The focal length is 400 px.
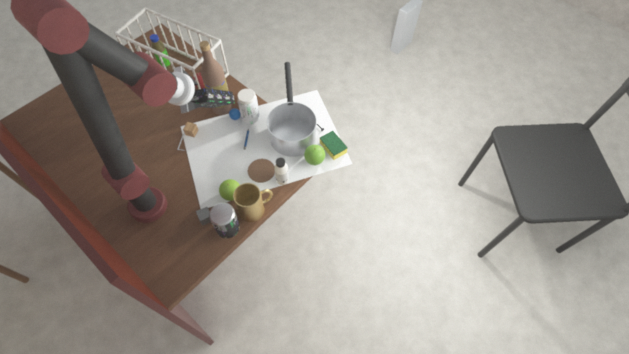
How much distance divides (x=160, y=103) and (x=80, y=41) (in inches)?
8.45

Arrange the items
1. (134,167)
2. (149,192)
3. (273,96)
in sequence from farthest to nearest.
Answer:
1. (273,96)
2. (149,192)
3. (134,167)

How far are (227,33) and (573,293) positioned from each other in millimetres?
2409

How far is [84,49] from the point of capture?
75.6 cm

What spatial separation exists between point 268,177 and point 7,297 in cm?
136.1

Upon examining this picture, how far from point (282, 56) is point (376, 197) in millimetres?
1120

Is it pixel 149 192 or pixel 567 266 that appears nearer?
pixel 149 192

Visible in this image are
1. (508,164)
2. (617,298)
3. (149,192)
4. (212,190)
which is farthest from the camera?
(617,298)

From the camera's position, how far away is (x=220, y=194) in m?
1.264

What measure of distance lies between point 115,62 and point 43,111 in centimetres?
89.8

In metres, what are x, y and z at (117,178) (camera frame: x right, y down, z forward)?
(-0.529, 0.003, 1.065)

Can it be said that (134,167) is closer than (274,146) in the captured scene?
Yes

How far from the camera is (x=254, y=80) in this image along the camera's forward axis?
239.6 cm

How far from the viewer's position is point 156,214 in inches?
48.80

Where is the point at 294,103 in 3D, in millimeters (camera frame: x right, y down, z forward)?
(-72, -256, 1394)

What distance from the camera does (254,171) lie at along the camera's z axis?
1.352 m

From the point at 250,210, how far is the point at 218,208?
0.094 m

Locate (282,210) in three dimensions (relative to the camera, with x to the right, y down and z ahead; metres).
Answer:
(-0.161, 0.168, 1.967)

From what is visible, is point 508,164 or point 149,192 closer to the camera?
point 149,192

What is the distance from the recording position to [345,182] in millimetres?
2054

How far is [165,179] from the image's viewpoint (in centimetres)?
133.8

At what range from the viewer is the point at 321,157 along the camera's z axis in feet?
4.366

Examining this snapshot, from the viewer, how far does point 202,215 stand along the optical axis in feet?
4.048
